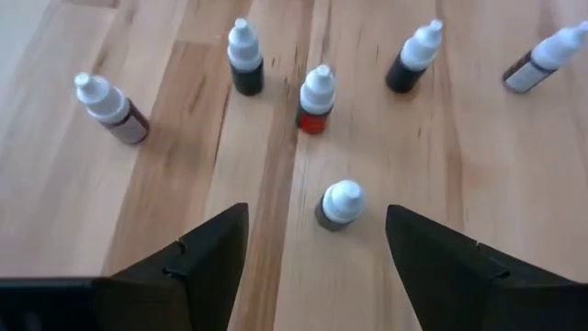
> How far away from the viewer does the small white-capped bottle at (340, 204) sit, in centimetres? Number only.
12.4
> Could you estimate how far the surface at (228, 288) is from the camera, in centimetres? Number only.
8.4
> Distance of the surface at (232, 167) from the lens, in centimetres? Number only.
16.8
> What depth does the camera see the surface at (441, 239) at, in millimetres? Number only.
77
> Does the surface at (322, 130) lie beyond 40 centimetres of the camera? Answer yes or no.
No.
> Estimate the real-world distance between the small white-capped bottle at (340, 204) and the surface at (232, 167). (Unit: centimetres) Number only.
7.1
